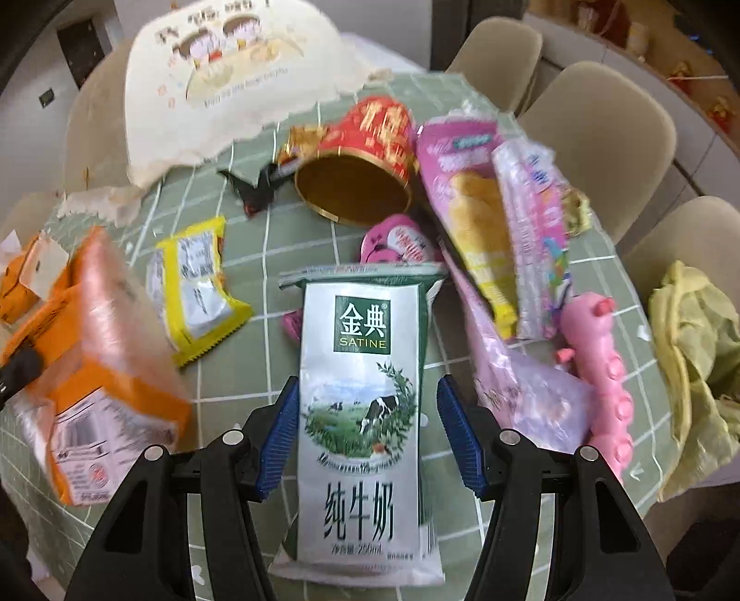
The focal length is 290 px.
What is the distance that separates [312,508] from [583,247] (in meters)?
0.26

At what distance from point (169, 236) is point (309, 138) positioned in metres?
0.16

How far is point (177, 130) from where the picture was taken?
0.733ft

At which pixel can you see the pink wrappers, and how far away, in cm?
[467,194], 14.7 cm

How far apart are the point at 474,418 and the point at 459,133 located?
14.9cm

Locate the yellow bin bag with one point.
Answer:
[694,370]

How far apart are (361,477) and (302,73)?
430 millimetres

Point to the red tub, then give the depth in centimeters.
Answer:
(366, 157), 14.0 centimeters

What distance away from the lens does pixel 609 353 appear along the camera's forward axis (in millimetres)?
125

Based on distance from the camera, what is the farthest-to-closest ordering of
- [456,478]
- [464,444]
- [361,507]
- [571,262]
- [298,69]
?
[298,69]
[571,262]
[456,478]
[361,507]
[464,444]

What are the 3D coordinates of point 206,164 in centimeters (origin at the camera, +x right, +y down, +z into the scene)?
(-18.6, -16.7, 25.6)

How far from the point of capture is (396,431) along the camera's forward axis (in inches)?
4.83

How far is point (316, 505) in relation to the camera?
0.11 metres

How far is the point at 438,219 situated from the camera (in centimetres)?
14.5

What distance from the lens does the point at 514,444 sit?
2.76 inches

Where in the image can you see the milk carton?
[366,398]

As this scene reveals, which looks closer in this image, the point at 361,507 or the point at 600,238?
the point at 361,507

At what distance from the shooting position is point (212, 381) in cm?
15.9

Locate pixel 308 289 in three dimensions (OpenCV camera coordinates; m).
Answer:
(-0.031, -0.011, 0.143)

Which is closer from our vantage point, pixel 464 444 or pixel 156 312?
pixel 464 444

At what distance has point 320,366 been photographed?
5.08 inches
